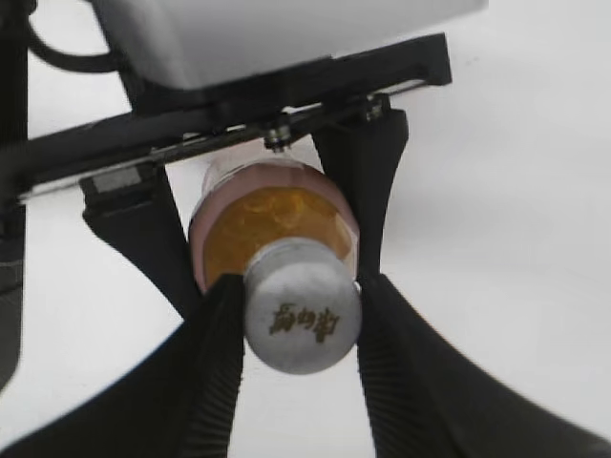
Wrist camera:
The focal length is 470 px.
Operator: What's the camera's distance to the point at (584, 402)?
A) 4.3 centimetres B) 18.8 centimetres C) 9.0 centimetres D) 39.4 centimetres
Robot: D
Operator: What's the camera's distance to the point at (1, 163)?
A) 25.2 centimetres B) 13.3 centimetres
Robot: B
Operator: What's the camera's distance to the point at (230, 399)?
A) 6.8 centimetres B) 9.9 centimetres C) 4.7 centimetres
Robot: B
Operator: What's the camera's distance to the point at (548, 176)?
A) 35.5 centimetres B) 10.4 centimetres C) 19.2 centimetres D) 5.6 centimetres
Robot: A
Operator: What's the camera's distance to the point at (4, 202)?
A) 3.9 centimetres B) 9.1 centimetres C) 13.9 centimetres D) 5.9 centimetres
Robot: C
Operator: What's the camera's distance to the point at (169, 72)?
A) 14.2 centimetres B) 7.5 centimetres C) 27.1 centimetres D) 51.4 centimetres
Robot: B
